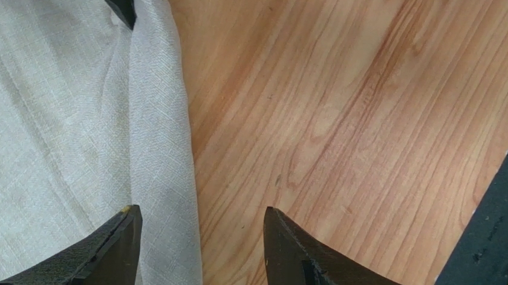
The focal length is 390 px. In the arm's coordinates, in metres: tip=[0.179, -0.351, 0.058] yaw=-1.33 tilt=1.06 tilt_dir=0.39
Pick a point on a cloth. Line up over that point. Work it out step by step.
Cloth: pixel (3, 128)
Spot straight below the gripper: (227, 223)
Error right in the picture ≈ -0.136 m
Error up in the picture ≈ 0.056 m
Picture right, in the arm's axes = (cos(yaw), sin(yaw)) = (cos(-1.33), sin(-1.33)) = (0.238, -0.971)
Picture up, in the arm's axes = (-sin(yaw), cos(yaw)) = (0.971, 0.238)
Move = error right × picture right + error up × picture up = -0.136 × (0.238, -0.971) + 0.056 × (0.971, 0.238) = (0.022, 0.145) m
Goal = tip + move = (0.179, -0.351) + (0.022, 0.145) = (0.201, -0.206) m
Distance to move = √(0.022² + 0.145²) = 0.147 m
Lined up already (within 0.02 m)? 0.147 ≥ 0.02, so no
